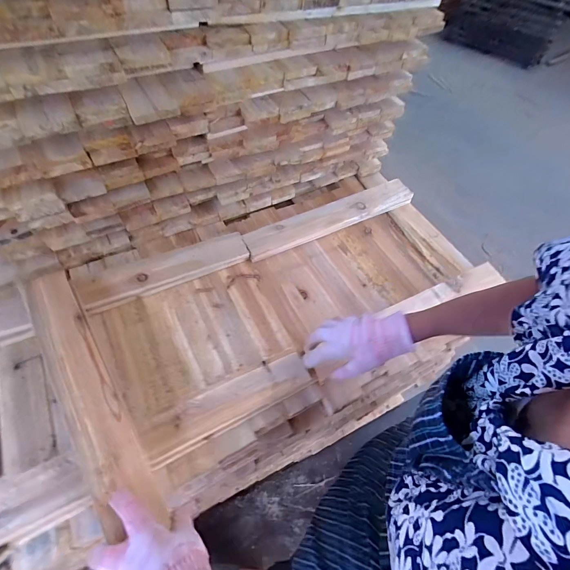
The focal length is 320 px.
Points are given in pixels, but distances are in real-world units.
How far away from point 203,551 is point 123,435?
19.6cm

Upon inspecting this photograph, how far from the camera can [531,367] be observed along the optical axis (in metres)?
0.274

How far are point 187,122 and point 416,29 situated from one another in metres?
0.498

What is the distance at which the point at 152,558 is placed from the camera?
36.1cm

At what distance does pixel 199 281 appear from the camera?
0.712 m

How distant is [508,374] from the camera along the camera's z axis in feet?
0.957

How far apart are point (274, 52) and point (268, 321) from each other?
51.1 cm

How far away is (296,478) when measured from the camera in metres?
1.163

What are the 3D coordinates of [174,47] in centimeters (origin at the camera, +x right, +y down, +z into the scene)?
(-17.7, -37.9, 51.7)

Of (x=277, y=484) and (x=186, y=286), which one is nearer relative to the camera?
(x=186, y=286)

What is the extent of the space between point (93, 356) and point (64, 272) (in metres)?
0.264

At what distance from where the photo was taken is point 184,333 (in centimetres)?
64.6

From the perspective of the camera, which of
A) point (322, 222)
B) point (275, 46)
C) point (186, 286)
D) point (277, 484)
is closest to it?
point (275, 46)

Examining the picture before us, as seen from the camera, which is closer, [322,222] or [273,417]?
[273,417]

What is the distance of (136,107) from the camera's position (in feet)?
1.682

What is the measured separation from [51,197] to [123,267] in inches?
7.35

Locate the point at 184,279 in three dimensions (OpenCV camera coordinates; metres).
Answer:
(-0.218, -0.012, 0.704)

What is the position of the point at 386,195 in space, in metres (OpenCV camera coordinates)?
(0.280, -0.247, 0.894)

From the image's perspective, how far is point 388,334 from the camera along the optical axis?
51.8 cm

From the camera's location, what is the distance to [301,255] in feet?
2.566

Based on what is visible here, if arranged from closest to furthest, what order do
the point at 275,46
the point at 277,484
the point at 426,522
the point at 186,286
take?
the point at 426,522
the point at 275,46
the point at 186,286
the point at 277,484

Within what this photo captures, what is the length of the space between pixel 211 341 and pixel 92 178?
0.364m

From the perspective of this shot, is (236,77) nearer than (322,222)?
Yes
